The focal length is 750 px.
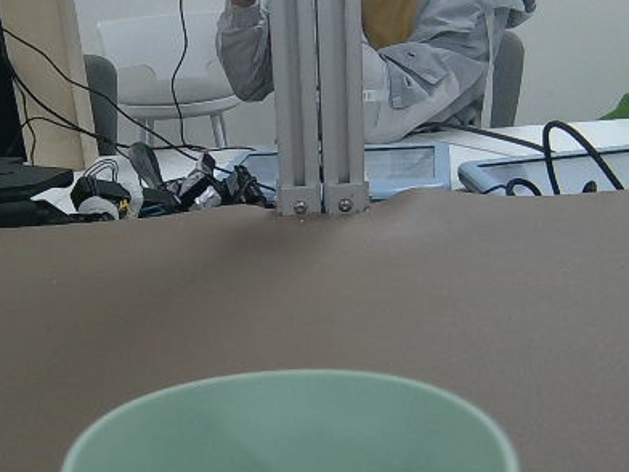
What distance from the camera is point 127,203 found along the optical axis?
76.5 centimetres

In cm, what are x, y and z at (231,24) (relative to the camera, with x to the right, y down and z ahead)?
(-15.5, -39.6, 139.9)

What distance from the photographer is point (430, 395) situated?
0.170 metres

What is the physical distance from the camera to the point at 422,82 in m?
1.205

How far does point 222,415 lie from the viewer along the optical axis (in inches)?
6.78

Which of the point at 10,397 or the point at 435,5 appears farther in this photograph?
the point at 435,5

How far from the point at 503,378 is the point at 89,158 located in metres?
0.989

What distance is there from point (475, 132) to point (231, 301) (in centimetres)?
83.8

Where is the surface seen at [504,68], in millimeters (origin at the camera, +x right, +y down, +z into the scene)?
(372, -331, 1528)

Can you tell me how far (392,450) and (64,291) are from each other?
0.333 metres

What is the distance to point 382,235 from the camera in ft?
1.709

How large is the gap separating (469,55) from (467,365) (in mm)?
956

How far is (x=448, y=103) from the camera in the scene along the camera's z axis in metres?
1.228

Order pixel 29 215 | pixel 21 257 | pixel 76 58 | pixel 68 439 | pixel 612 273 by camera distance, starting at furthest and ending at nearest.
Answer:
pixel 76 58 → pixel 29 215 → pixel 21 257 → pixel 612 273 → pixel 68 439

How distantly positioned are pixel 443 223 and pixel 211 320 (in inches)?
8.01

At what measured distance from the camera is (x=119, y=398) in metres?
0.338

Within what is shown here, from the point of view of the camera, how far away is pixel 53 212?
64.4 centimetres

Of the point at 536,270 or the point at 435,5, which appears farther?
the point at 435,5

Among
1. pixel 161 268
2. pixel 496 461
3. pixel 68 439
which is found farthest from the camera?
pixel 161 268

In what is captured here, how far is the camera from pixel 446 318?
1.319ft

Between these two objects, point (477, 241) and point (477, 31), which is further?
point (477, 31)

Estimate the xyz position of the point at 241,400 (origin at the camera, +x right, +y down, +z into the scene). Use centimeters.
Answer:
(-1.7, 3.9, 17.4)

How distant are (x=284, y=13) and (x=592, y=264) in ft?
0.837
